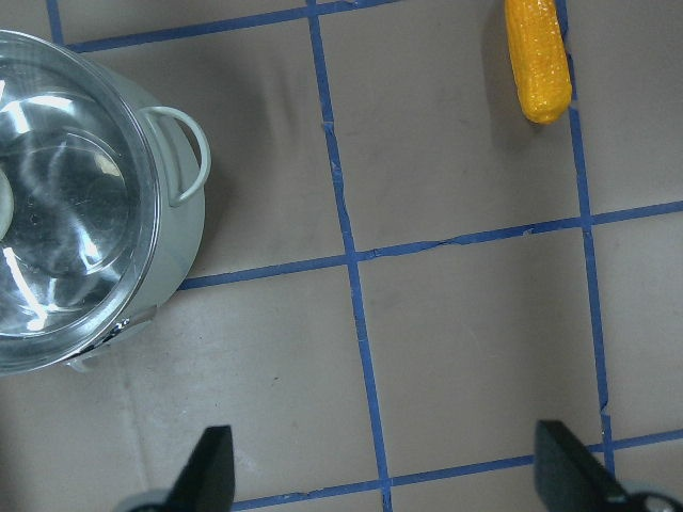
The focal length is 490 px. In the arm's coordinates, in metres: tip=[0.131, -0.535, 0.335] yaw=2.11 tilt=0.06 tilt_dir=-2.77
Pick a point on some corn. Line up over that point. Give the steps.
Corn: at (535, 37)
Where the gripper would land: (354, 302)
Offset right in the picture ~ 0.162 m
Offset up in the picture ~ 0.239 m
Picture right, in the arm's axes = (cos(yaw), sin(yaw)) = (cos(2.11), sin(2.11)) = (-0.513, 0.858)
Picture up, in the arm's axes = (-sin(yaw), cos(yaw)) = (-0.858, -0.513)
Move = offset right * picture right + offset up * picture up = 0.162 * (-0.513, 0.858) + 0.239 * (-0.858, -0.513) = (-0.288, 0.016) m
New position = tip + move = (0.131, -0.535) + (-0.288, 0.016) = (-0.157, -0.519) m
Length of the move = sqrt((-0.288)**2 + 0.016**2) = 0.288 m
Lined up already (within 0.02 m)? 0.288 >= 0.02, so no
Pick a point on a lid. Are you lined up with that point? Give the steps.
Lid: at (79, 186)
Where the gripper would land: (354, 302)
Offset right in the picture ~ -0.243 m
Offset up in the picture ~ 0.113 m
Picture right, in the arm's axes = (cos(yaw), sin(yaw)) = (cos(2.11), sin(2.11)) = (-0.513, 0.858)
Picture up, in the arm's axes = (-sin(yaw), cos(yaw)) = (-0.858, -0.513)
Move = offset right * picture right + offset up * picture up = -0.243 * (-0.513, 0.858) + 0.113 * (-0.858, -0.513) = (0.028, -0.266) m
New position = tip + move = (0.131, -0.535) + (0.028, -0.266) = (0.159, -0.801) m
Length of the move = sqrt(0.028**2 + (-0.266)**2) = 0.267 m
Lined up (within 0.02 m)? 0.267 >= 0.02, so no
